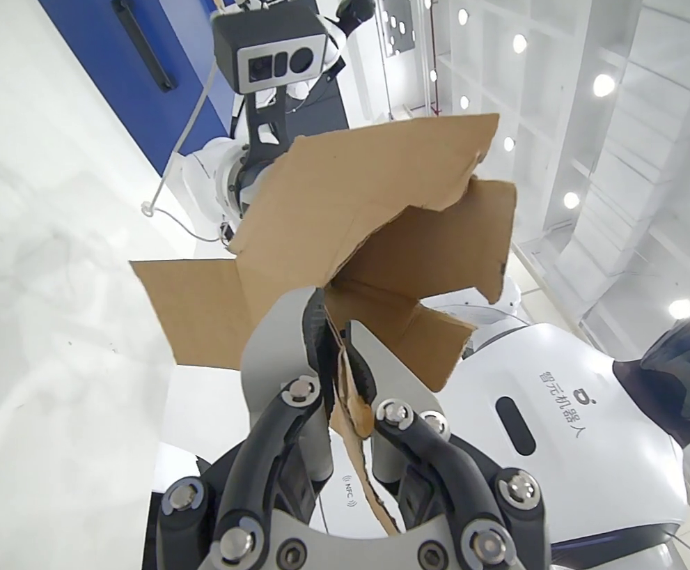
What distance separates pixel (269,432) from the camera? Approximately 7.5 centimeters.
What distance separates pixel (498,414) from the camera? Approximately 37.2 centimeters.
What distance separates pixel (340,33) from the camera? Approximately 207.8 centimeters.
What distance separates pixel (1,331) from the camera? Approximately 26.9 centimeters.
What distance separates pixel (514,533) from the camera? Approximately 5.8 centimeters.
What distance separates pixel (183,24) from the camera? Approximately 64.8 centimeters.
